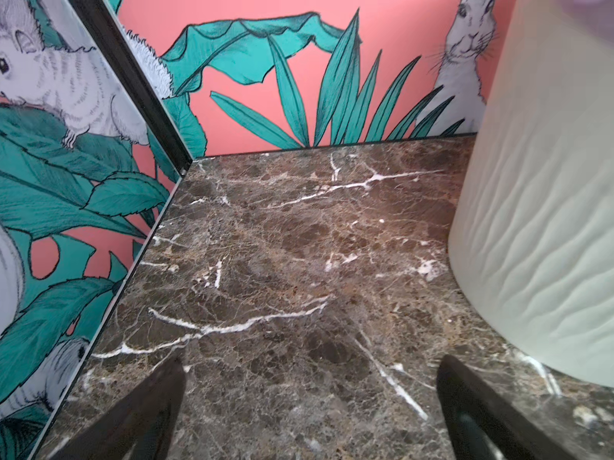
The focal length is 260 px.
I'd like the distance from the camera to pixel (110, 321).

Estimated at 333 mm.

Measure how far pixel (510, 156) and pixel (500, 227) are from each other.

roughly 53 mm

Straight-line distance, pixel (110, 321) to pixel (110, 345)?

I get 30 mm.

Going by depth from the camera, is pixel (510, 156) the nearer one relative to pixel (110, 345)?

Yes

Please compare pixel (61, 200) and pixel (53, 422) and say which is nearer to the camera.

The closer one is pixel (53, 422).

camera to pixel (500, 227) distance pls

Roughly 199 mm.

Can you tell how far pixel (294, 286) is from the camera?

It's roughly 324 mm from the lens.

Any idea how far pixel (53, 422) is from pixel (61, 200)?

Somewhere around 238 mm.

